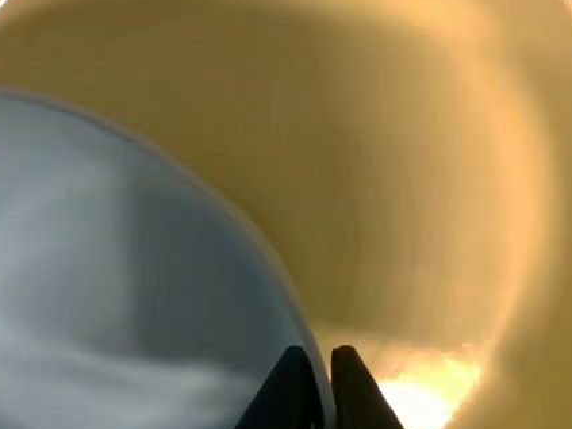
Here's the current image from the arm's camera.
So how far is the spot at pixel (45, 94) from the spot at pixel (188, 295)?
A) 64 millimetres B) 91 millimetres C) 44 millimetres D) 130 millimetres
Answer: A
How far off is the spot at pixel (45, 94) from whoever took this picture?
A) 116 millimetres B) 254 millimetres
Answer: A
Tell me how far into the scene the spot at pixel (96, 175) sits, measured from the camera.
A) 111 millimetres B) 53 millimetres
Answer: A
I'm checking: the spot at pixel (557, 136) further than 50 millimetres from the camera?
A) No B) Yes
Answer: B
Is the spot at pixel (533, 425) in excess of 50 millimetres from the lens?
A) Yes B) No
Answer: A
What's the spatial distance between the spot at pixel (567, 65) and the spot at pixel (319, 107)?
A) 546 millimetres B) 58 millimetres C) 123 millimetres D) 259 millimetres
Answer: B
